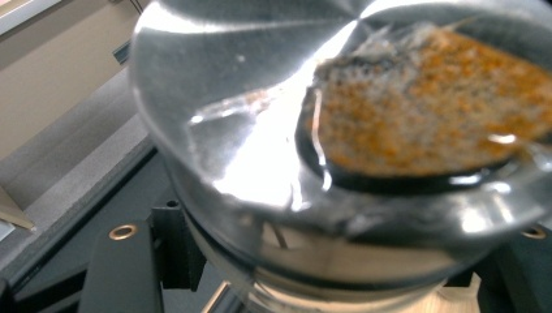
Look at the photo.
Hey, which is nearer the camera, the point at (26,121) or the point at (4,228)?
point at (26,121)
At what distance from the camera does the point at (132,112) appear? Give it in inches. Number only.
67.5
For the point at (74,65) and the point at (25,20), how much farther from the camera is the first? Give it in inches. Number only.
5.9
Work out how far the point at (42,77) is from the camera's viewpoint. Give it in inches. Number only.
38.3
